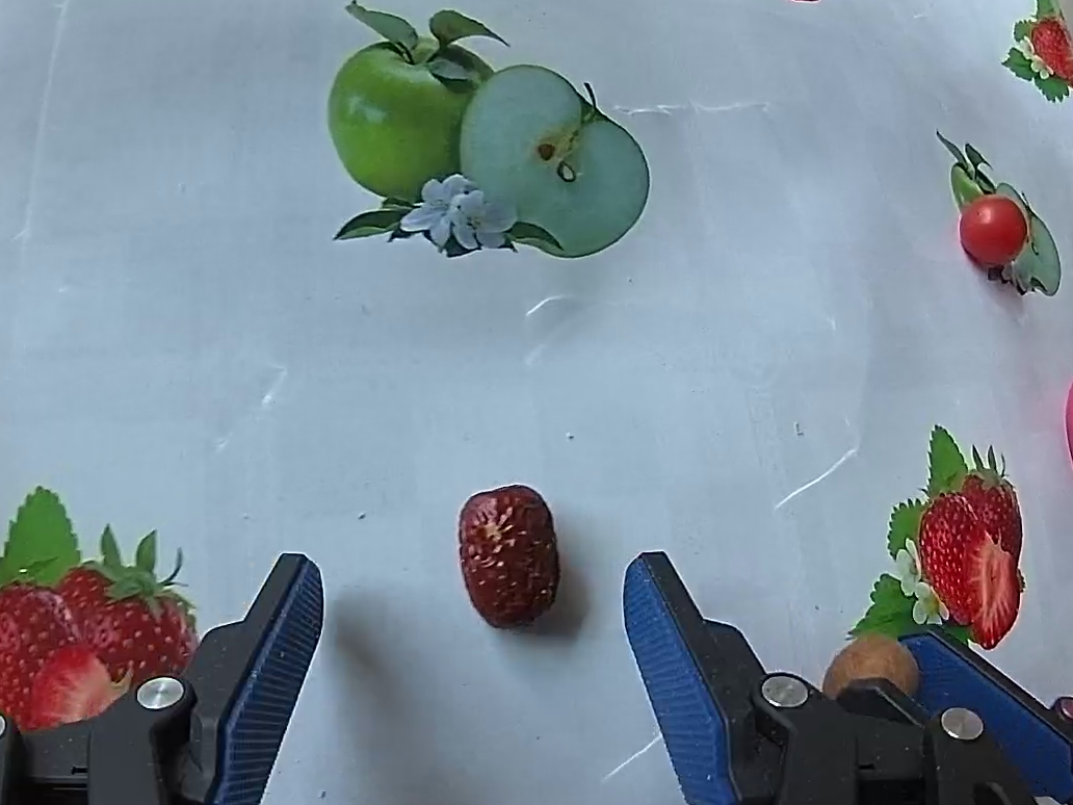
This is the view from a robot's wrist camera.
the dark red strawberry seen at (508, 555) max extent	0.03 metres
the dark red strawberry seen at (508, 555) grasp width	0.02 metres
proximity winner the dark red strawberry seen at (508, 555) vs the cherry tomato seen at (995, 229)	the dark red strawberry
